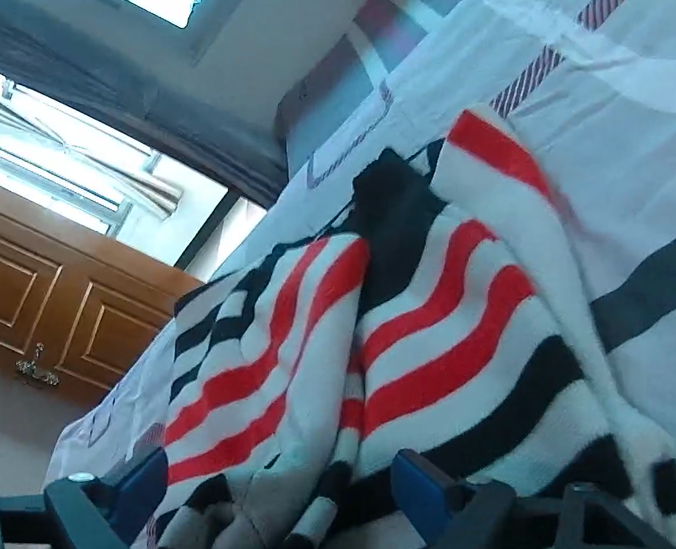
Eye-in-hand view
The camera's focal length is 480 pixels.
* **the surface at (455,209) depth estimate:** 23 centimeters.
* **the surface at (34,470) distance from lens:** 152 centimeters.
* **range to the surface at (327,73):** 158 centimeters.
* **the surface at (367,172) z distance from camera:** 30 centimeters.
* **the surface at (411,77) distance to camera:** 36 centimeters.
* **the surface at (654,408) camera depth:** 12 centimeters.
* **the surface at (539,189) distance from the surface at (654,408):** 11 centimeters.
